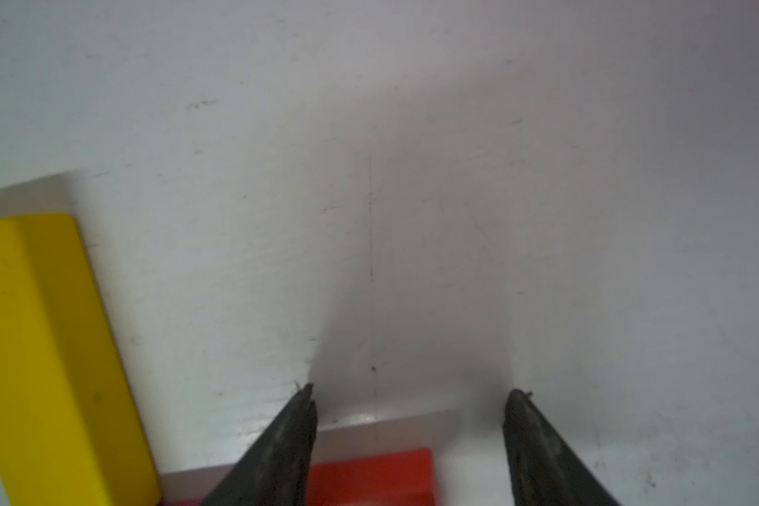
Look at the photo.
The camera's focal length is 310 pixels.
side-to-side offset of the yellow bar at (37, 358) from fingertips 100 mm left
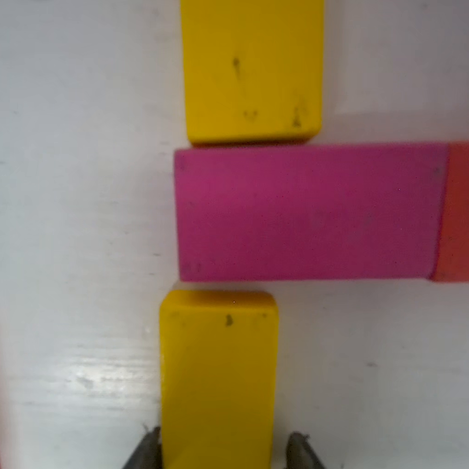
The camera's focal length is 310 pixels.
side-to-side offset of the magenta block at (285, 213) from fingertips 11 mm right
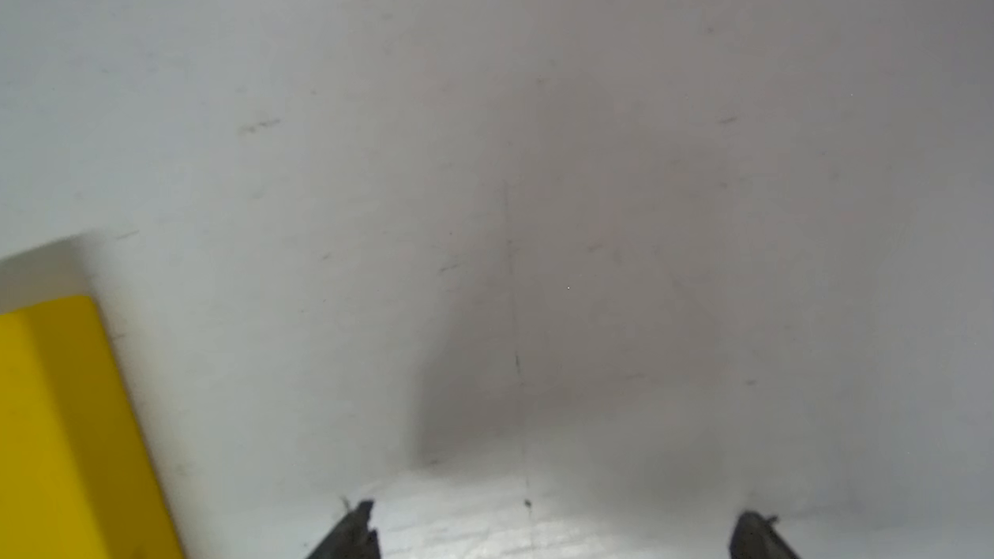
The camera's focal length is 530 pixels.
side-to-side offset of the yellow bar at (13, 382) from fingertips 104 mm left
